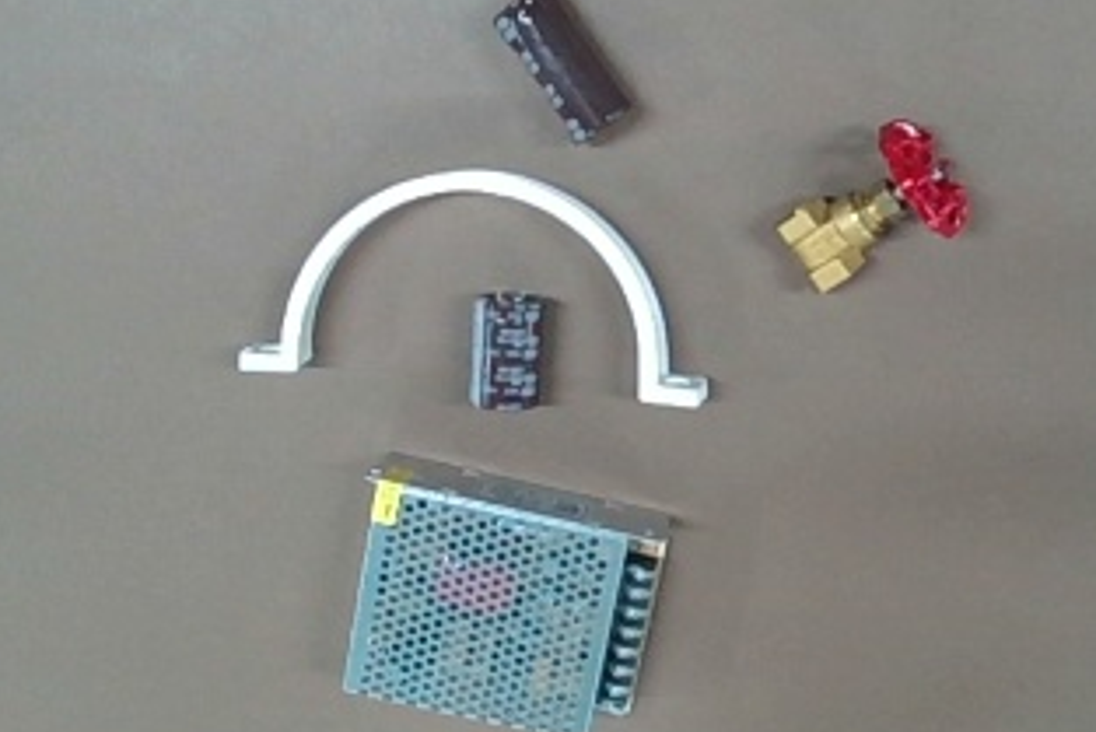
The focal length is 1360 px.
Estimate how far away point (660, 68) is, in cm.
57.0
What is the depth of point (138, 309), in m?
0.598
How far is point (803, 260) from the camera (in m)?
0.562
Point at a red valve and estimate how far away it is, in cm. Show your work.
Pixel: (922, 180)
Endpoints: (887, 124), (957, 233)
Apparent span = √((957 - 887)² + (233 - 124)²) = 130 px
Physical span ≈ 5.1 cm
Distance = focal length · physical span / apparent span = 1360 · 5.1 / 130 = 53.4 cm
